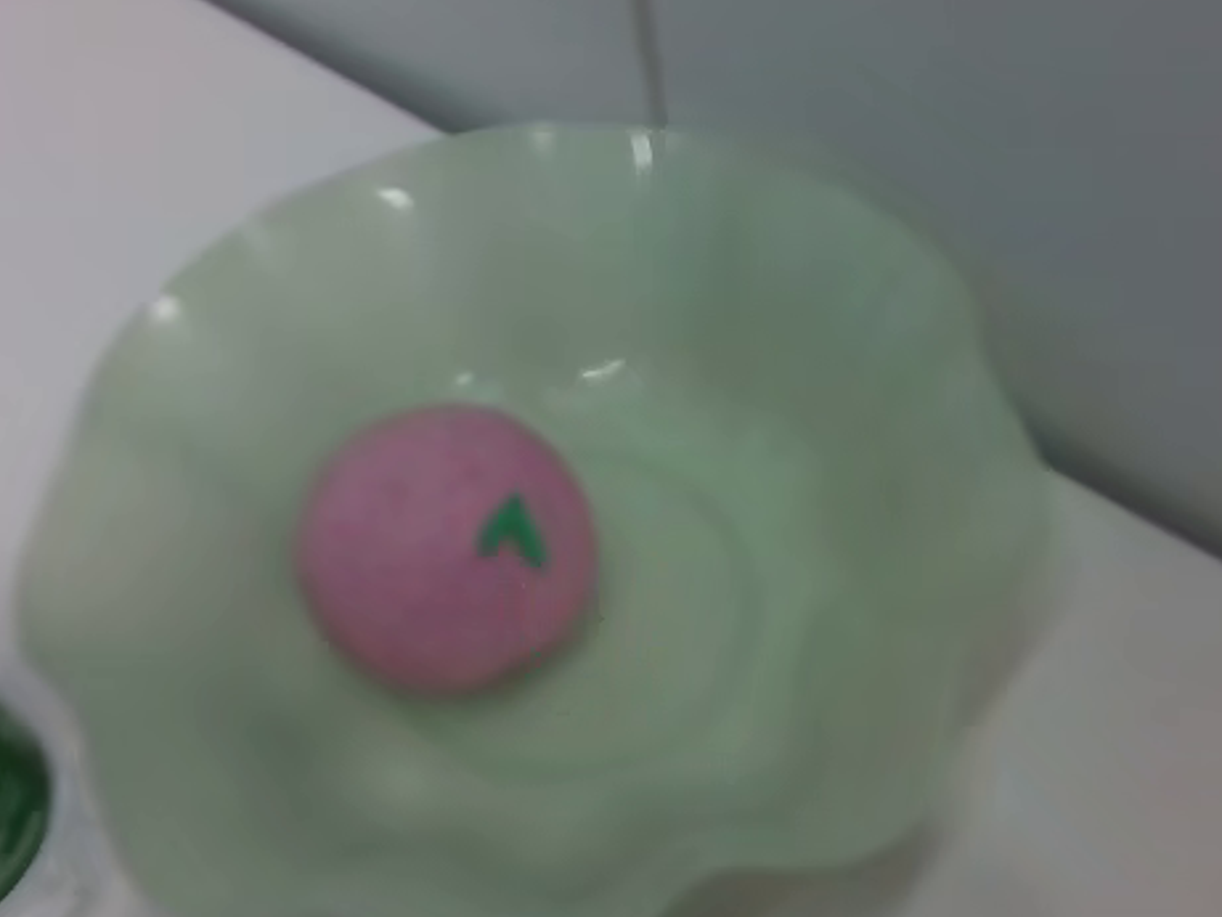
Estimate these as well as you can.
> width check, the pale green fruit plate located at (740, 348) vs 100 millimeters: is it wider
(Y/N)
Y
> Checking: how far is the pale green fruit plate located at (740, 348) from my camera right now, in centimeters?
Depth: 40.3 centimeters.
